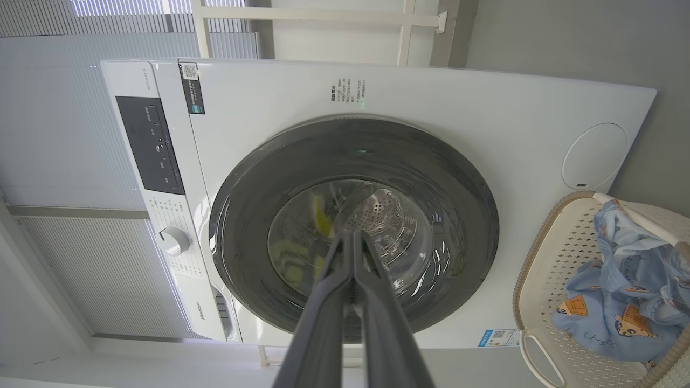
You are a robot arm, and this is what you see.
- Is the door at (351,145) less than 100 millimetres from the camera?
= No
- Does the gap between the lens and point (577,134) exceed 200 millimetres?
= Yes
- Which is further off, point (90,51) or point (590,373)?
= point (90,51)
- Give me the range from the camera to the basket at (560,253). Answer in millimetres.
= 438
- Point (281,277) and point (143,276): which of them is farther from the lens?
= point (143,276)
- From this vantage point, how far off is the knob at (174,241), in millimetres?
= 444
